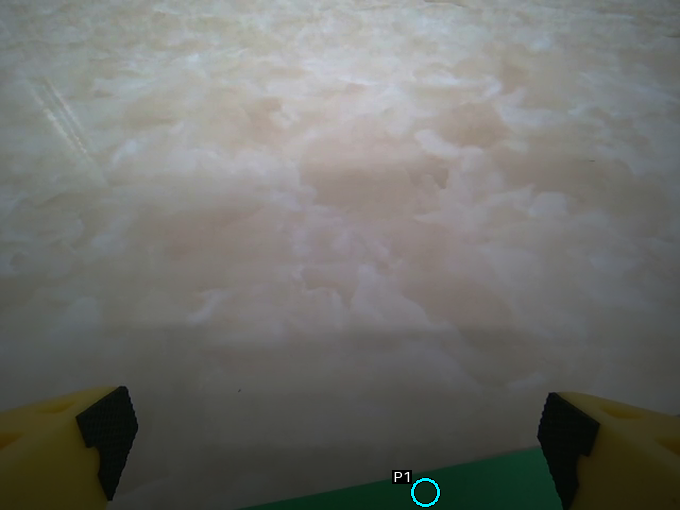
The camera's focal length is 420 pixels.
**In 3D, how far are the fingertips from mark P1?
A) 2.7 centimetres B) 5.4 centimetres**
B)

